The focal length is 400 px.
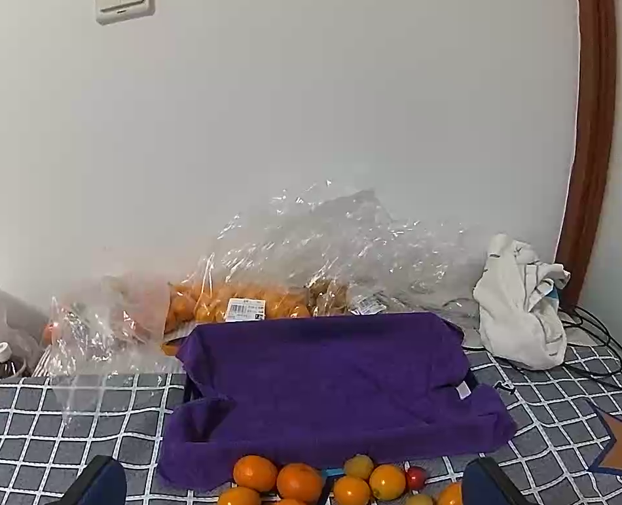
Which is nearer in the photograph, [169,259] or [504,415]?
[504,415]

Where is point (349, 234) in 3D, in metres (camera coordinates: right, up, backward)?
(0.061, 0.029, -0.637)

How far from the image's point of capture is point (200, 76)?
0.550m

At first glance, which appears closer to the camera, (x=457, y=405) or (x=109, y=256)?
(x=457, y=405)

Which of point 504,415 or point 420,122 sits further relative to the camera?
point 420,122

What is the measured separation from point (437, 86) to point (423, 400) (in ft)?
1.595

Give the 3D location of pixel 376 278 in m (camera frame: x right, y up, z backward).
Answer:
(0.100, -0.039, -0.612)

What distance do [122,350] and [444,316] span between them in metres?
0.464

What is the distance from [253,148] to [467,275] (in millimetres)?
397

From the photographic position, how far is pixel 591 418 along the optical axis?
38.5 cm

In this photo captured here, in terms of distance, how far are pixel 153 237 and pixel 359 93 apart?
397 millimetres

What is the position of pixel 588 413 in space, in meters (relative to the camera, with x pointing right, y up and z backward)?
(0.362, -0.181, -0.396)

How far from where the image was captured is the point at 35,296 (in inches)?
24.41

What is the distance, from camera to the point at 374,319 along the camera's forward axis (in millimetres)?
534

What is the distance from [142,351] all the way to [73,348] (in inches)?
3.77

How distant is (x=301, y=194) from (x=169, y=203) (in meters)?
0.209

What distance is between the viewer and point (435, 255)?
0.634 meters

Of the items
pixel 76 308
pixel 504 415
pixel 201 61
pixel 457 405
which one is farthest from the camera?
pixel 201 61

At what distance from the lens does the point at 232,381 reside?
45.6 centimetres

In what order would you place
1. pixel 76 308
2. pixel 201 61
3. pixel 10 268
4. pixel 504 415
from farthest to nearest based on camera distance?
pixel 10 268, pixel 201 61, pixel 76 308, pixel 504 415

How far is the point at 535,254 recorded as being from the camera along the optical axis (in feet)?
2.068

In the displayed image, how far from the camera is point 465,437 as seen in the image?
356 mm

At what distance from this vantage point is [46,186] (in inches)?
22.06
